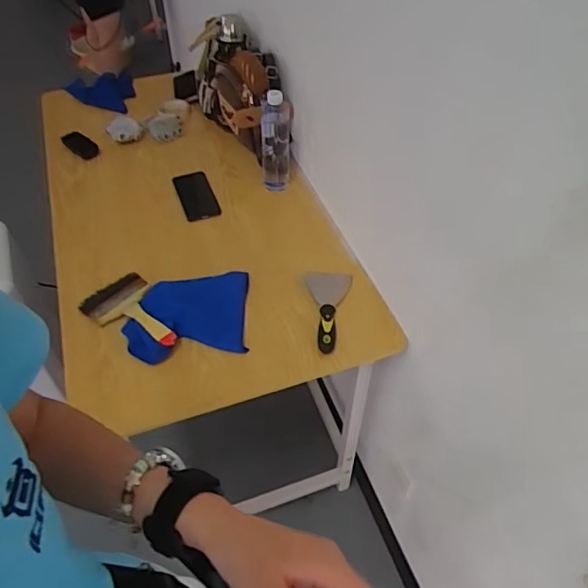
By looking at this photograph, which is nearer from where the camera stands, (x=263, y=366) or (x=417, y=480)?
(x=263, y=366)

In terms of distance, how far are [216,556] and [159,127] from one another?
4.019 feet

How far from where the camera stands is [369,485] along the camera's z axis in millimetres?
1372

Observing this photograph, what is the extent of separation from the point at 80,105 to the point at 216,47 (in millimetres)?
437

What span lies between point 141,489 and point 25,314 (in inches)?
5.96

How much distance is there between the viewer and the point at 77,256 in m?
1.108

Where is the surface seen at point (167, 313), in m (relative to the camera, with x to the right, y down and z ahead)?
(-0.229, 0.035, 0.962)

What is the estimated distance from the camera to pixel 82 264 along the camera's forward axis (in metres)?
1.087

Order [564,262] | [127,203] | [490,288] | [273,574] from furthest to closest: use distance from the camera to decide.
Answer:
[127,203] → [490,288] → [564,262] → [273,574]

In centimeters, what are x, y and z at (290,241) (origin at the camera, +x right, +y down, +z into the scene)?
(-0.8, -11.3, 113.5)

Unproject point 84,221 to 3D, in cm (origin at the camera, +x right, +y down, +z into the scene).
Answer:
(-46.8, -16.1, 118.1)

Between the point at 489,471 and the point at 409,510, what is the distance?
0.446 meters

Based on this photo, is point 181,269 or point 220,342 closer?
point 220,342

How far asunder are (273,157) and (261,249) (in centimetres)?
22.8

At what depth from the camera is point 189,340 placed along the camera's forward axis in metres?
0.947

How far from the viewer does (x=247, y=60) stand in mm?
1175

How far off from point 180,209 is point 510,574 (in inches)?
37.30

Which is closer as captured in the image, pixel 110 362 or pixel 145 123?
pixel 110 362

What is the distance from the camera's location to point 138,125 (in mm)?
1368

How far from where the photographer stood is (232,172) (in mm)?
1319

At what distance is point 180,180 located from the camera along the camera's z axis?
48.63 inches

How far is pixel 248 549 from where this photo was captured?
1.152 feet

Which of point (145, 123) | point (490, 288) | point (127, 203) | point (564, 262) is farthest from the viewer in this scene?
point (145, 123)
